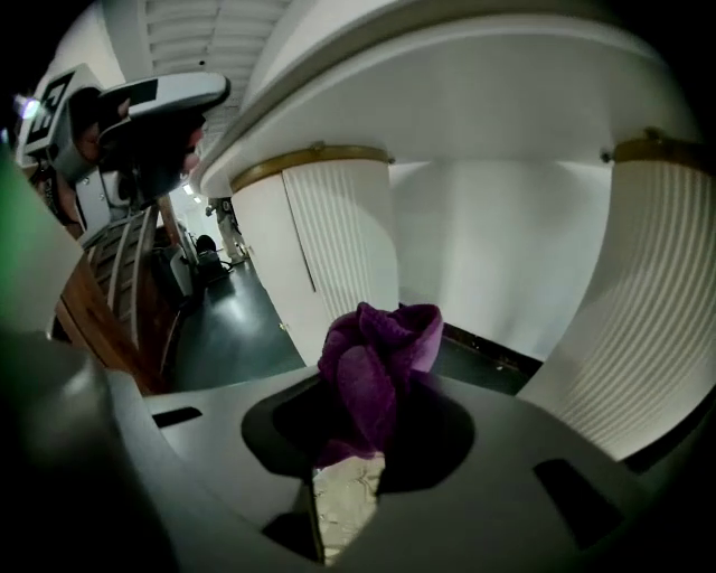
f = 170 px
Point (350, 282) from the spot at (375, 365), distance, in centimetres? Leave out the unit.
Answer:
26.3
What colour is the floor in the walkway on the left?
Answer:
Dark grey-green
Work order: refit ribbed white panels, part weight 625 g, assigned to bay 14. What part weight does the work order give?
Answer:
The work order gives a part weight of 625 g.
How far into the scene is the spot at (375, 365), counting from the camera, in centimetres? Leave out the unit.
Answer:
8.5
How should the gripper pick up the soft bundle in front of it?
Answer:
Close on it gently and lift it slowly so that it doesn't slip or unfold.
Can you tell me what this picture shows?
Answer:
A wide-angle view from a gripper shows a crumpled purple item in front of it, with white curved, ribbed furniture beyond and a walkway with a person in the background on the left.
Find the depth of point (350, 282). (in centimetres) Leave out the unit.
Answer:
34.4
